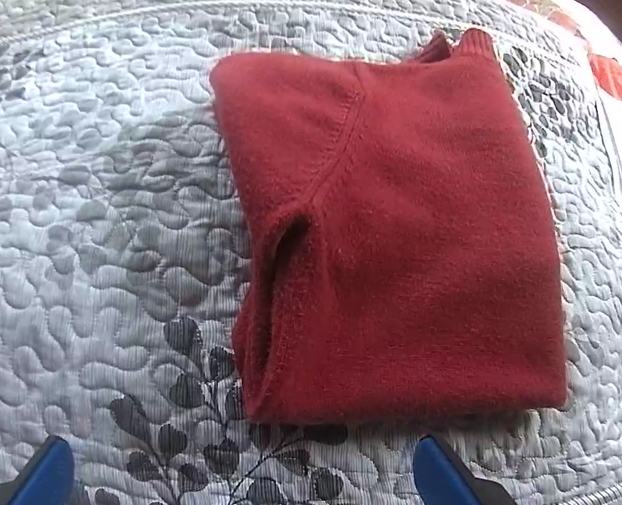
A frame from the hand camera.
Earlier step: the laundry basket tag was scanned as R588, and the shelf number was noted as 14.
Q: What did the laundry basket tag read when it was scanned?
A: The laundry basket tag read R588.
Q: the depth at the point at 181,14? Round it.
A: 37 cm
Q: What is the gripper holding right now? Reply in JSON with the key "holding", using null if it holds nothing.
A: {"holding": null}
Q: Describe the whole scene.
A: A folded dark red knitted sweater lies on a grey quilted bedspread with a dark leaf pattern. Two blue fingertips show at the bottom edge of the view. Some red and pale patterned fabric is partly visible in the top right corner.
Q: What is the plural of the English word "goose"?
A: The plural of "goose" is "geese".
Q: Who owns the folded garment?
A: Can't tell from the photo.
